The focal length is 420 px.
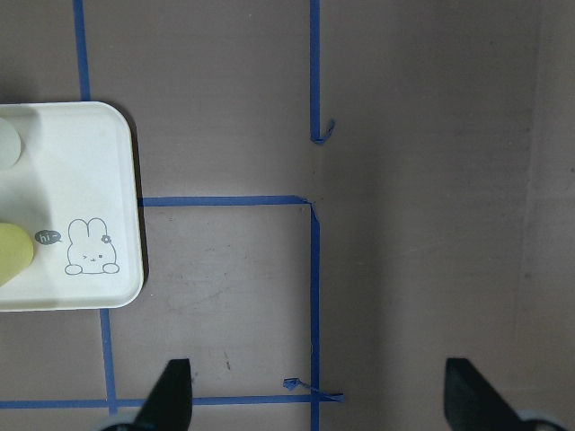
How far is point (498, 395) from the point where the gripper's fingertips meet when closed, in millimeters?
63

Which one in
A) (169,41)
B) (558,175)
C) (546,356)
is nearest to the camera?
(169,41)

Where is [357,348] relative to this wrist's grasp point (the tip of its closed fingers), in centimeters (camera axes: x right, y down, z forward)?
(6.7, 9.7, 33.0)

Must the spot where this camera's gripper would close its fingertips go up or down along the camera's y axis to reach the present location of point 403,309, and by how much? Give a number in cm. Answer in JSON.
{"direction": "down", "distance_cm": 4.9}

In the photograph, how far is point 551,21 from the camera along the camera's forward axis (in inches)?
17.16

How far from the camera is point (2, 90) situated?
0.432 m

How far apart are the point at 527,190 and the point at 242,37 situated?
35.4 centimetres

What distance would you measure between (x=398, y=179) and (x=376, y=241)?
2.87 inches

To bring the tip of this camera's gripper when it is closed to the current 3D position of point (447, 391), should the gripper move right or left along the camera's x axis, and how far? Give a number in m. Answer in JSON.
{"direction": "right", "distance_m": 0.042}

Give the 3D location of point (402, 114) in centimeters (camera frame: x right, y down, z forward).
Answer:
(12.1, -11.1, 44.7)

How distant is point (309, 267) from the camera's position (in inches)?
18.61

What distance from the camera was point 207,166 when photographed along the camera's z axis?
451mm

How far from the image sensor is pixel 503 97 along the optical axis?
0.447 meters

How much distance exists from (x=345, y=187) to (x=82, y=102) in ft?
0.951

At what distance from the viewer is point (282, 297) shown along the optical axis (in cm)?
47.8

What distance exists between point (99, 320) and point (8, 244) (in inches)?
4.99

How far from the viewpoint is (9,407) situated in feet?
1.611

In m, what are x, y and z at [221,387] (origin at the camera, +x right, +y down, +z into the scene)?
(-0.081, 0.202, 0.494)

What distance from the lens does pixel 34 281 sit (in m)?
0.465

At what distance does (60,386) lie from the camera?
488mm

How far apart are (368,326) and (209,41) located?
35.9 centimetres

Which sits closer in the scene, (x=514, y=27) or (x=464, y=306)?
(x=514, y=27)

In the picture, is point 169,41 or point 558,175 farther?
point 558,175

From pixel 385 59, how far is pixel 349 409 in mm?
404

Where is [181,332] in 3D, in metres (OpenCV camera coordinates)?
(-0.126, 0.133, 0.482)

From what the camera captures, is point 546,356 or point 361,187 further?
point 546,356

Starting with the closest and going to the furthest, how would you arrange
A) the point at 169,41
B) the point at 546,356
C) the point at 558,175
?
the point at 169,41 < the point at 558,175 < the point at 546,356
